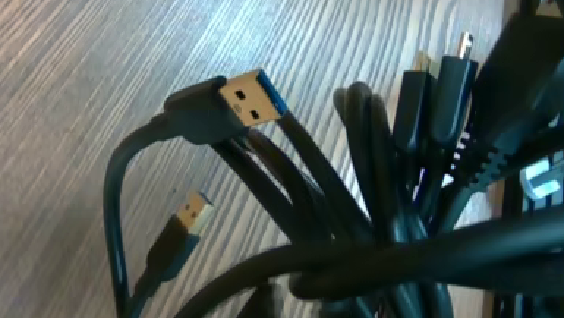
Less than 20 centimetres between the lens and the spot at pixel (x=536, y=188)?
No
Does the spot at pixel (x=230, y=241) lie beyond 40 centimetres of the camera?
No
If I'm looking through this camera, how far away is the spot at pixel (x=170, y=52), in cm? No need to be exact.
29
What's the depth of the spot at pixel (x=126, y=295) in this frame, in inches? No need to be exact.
9
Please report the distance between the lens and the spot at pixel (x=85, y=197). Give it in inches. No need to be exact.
10
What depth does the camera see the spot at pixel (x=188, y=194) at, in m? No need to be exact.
0.27
